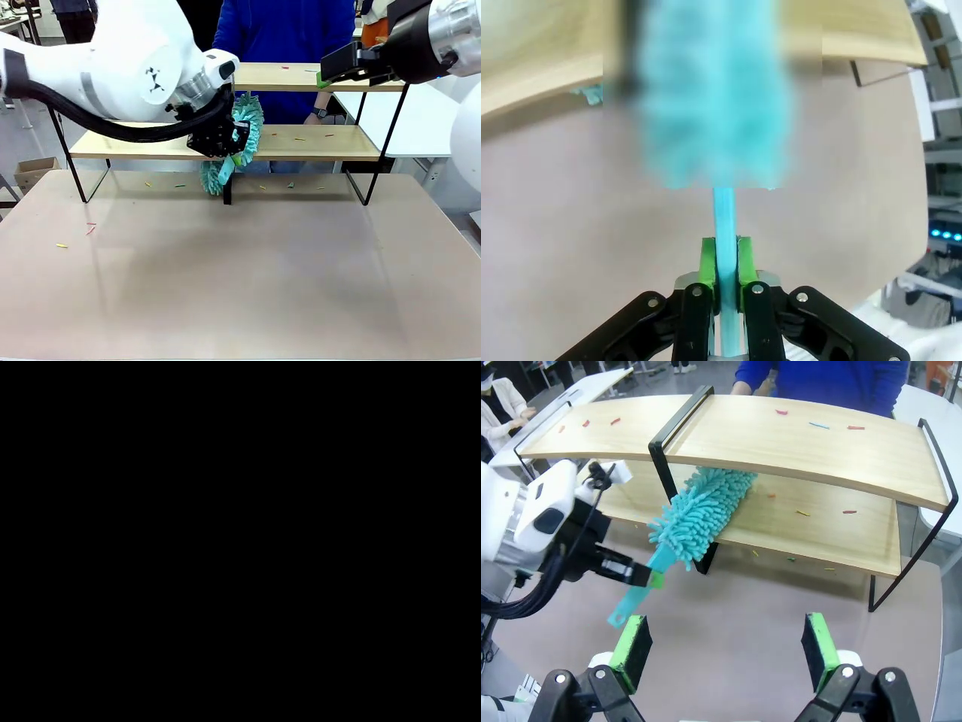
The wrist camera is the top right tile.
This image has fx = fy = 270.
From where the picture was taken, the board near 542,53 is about 159 mm away.
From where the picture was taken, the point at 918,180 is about 530 mm away.
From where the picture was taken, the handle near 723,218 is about 117 mm away.
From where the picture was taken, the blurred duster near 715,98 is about 98 mm away.
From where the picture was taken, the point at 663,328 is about 94 mm away.
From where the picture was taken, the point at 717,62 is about 94 mm away.
